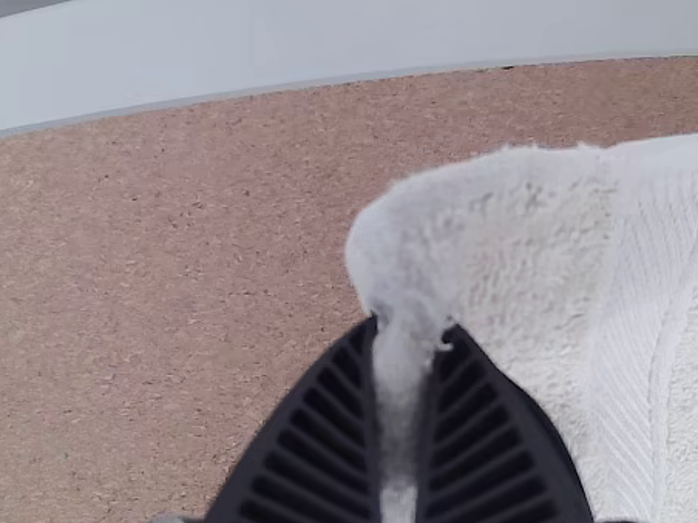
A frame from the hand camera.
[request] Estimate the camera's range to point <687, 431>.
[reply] 17.2 cm
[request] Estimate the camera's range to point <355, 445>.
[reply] 9.7 cm
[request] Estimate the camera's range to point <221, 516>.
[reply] 7.9 cm
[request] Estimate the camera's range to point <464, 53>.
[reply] 26.5 cm
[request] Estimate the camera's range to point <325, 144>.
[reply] 25.7 cm
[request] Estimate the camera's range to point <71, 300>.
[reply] 24.5 cm
